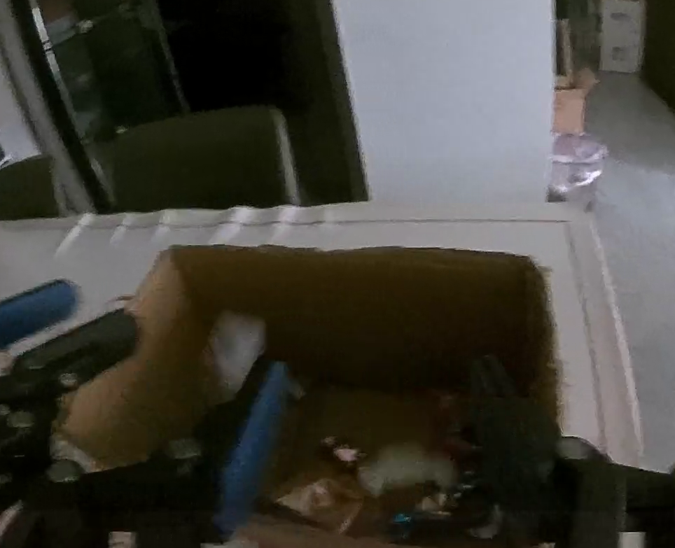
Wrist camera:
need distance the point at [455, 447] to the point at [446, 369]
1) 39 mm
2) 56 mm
2) 56 mm
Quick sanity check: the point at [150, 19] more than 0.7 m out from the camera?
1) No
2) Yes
2) Yes
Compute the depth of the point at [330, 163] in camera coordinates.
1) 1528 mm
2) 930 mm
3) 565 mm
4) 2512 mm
1) 1528 mm
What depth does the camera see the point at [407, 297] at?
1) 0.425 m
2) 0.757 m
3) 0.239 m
3) 0.239 m
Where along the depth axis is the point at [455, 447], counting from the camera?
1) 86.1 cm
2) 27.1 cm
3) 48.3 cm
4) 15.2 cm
2) 27.1 cm
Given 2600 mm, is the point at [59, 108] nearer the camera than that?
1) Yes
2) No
1) Yes
